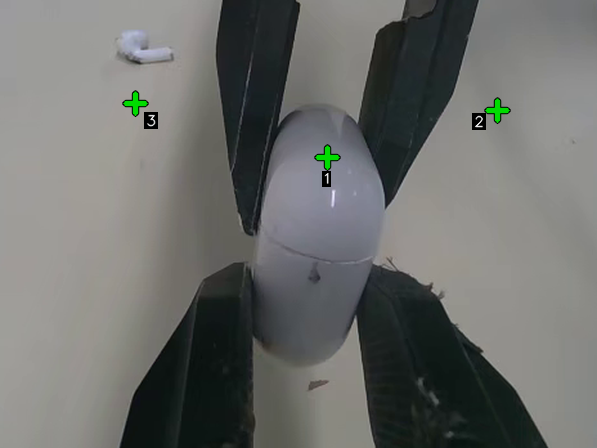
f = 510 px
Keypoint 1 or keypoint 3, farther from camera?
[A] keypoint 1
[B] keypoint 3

B

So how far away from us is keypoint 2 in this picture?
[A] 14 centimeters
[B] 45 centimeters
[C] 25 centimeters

C

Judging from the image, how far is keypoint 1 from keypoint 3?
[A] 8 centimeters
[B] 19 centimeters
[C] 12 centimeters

B

